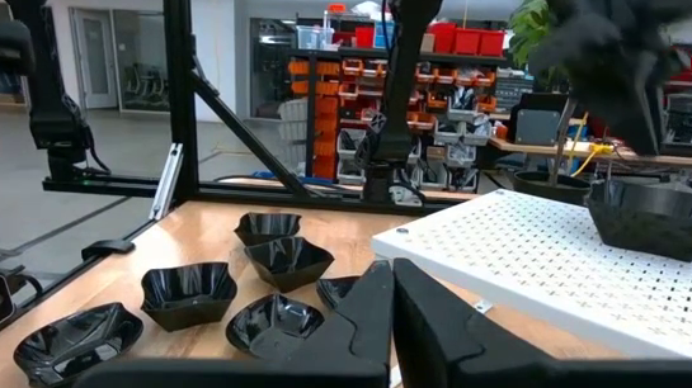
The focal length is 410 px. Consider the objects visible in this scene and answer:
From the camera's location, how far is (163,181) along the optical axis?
726 millimetres

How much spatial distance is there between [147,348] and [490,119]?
2.30 meters

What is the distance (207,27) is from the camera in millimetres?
4729

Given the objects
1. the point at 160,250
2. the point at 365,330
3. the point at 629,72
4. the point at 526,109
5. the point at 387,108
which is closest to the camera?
the point at 365,330

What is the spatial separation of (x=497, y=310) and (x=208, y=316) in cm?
31.6

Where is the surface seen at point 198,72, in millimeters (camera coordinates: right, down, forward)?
(-262, -215, 729)

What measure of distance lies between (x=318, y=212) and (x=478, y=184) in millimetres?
1994

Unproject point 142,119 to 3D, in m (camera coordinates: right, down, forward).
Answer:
(-2.366, -0.863, 4.753)

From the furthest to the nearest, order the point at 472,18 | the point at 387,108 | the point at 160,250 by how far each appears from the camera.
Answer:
the point at 472,18 → the point at 387,108 → the point at 160,250

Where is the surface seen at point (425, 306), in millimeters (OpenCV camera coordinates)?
(15, 21, 75)

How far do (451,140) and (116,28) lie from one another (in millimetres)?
4208

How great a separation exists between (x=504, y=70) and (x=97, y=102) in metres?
4.47

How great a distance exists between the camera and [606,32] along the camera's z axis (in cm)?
29.5

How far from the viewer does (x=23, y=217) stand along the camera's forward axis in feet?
9.37

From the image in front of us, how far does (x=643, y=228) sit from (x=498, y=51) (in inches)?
80.72

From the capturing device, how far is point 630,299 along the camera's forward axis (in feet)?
0.73

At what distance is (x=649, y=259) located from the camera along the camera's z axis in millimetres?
278

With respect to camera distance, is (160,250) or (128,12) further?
(128,12)

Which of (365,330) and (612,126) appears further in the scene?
(612,126)

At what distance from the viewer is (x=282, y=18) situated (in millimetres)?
4711

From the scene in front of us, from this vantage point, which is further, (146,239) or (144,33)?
(144,33)

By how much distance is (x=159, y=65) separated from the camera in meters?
4.69

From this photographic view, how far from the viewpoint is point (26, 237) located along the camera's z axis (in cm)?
259.8
